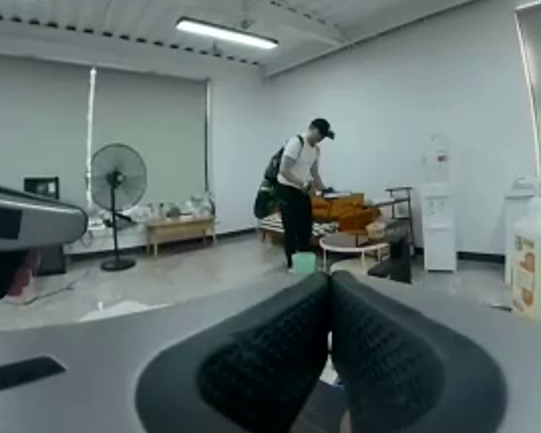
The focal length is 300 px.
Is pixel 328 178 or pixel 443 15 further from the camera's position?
pixel 328 178

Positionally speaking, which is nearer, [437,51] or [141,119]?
[437,51]

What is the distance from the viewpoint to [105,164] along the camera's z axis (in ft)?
12.424

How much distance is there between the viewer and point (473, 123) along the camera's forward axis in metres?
2.655

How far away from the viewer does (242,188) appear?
5400 mm

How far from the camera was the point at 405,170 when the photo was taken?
3.429 meters

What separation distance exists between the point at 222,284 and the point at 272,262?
0.794 meters

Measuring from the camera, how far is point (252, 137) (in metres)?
5.361

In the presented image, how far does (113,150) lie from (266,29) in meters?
2.586

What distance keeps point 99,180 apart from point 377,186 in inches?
140.53

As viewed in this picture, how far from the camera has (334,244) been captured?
8.964 ft

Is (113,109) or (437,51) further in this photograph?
(113,109)

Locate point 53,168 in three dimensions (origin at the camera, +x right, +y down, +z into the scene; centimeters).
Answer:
(-304.1, -49.1, 396.5)

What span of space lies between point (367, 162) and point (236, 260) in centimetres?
213.9

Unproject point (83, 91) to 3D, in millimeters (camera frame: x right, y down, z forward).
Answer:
(-2799, -1616, 3990)

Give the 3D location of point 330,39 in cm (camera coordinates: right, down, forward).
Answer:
(73.9, -229.0, 346.2)

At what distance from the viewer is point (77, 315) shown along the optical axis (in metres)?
2.626

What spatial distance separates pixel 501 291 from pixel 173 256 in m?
3.910

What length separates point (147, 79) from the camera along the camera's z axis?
14.505 ft

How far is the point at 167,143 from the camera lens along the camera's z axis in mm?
4764

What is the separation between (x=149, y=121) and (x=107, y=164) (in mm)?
1121

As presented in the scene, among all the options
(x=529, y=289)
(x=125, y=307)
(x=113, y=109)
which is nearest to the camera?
(x=529, y=289)

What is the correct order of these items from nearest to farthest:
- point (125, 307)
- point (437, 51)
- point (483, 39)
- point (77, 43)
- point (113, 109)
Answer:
point (125, 307) → point (483, 39) → point (437, 51) → point (77, 43) → point (113, 109)
